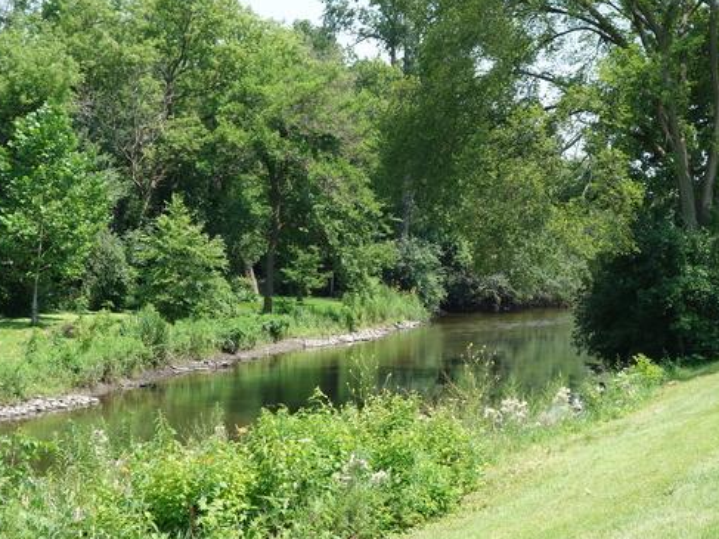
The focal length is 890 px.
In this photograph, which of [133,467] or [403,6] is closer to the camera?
[133,467]

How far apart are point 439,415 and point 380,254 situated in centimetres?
3458

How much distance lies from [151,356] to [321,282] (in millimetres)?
16635

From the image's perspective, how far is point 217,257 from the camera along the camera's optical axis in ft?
127

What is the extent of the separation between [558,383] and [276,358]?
713 inches

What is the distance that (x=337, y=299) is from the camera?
5339 cm

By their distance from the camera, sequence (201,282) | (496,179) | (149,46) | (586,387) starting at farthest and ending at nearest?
(149,46) > (201,282) > (496,179) > (586,387)

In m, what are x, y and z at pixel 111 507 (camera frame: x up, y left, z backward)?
(-2.10, 2.19, -7.98)

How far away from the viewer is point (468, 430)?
491 inches

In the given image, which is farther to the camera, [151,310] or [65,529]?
[151,310]

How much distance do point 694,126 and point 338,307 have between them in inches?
895

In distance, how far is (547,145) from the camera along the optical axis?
876 inches

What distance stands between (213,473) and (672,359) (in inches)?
681

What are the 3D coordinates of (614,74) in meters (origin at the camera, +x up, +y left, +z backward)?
(4.79, -6.28, -21.73)

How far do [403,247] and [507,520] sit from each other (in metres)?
45.7

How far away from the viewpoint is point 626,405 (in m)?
15.3

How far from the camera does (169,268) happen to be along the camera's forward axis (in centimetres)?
3606

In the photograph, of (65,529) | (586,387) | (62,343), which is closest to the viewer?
(65,529)

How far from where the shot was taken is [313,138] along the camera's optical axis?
43.6 m

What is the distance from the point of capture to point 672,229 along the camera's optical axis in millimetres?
22362

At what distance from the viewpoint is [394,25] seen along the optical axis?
42.8 m

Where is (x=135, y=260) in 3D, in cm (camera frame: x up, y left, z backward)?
(40, 994, -3973)

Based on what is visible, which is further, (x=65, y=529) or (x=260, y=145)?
(x=260, y=145)
